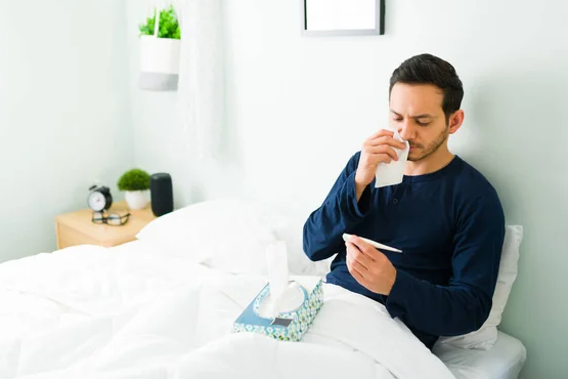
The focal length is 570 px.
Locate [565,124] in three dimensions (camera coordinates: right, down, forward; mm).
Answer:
(677, -156, 1364)

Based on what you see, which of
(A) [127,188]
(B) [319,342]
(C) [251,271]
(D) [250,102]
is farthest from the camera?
(A) [127,188]

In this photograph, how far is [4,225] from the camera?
2.56 m

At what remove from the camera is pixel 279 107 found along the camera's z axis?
6.84 feet

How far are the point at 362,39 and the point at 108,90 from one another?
1515 mm

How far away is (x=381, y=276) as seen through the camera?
1.30m

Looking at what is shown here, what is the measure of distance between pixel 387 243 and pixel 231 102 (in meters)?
1.02

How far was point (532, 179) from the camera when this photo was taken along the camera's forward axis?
1444 millimetres

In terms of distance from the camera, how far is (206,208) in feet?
7.01

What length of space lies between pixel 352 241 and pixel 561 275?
1.84ft

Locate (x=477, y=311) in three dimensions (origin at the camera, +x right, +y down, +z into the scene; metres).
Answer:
(0.46, 0.29, 1.35)

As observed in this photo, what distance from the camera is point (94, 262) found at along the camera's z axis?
186 centimetres

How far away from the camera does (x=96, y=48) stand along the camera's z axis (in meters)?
2.71

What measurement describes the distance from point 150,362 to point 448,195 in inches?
32.0

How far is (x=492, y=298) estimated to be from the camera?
147 cm

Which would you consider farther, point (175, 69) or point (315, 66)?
point (175, 69)

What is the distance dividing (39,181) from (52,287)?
44.6 inches

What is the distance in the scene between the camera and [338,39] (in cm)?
181

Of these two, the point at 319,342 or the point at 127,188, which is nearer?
the point at 319,342

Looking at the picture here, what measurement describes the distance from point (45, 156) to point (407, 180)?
1.82 metres

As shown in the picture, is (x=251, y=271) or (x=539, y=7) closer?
(x=539, y=7)

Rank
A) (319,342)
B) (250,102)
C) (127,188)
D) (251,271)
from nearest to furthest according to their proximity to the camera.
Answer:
(319,342)
(251,271)
(250,102)
(127,188)

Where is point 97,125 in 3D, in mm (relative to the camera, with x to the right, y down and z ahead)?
(-909, -312, 2783)
